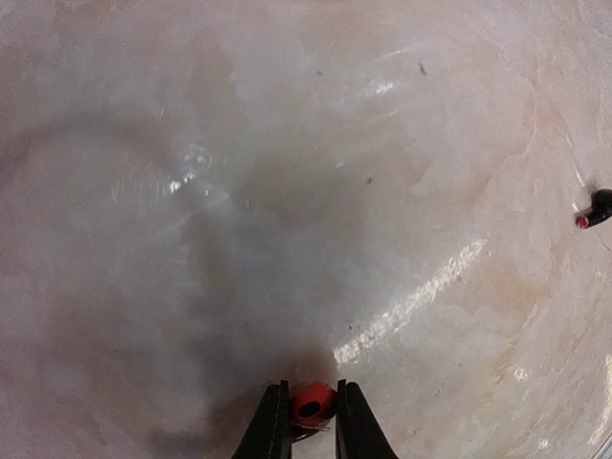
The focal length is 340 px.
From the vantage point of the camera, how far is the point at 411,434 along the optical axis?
0.11 m

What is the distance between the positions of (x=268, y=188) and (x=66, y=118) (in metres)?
0.07

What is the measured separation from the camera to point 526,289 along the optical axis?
0.383ft

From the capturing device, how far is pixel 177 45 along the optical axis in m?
0.09

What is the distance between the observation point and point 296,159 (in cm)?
9.6

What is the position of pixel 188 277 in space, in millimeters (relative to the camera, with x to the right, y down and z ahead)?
(-33, 14, 91)

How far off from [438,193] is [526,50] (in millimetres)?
87

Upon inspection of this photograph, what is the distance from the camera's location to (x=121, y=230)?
0.09 m

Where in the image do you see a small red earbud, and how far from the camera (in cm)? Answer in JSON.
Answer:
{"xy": [313, 403], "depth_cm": 9.0}

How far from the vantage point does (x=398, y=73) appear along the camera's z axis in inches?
3.97

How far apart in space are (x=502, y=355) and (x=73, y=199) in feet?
0.54

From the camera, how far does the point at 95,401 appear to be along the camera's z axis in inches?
3.40

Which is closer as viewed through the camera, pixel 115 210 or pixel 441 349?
pixel 115 210

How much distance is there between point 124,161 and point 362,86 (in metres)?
0.07

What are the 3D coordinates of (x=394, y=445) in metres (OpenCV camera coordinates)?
(0.034, 0.082, 0.109)

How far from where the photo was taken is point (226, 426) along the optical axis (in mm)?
96

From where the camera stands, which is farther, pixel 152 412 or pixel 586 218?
pixel 586 218

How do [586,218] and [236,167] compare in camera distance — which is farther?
[586,218]
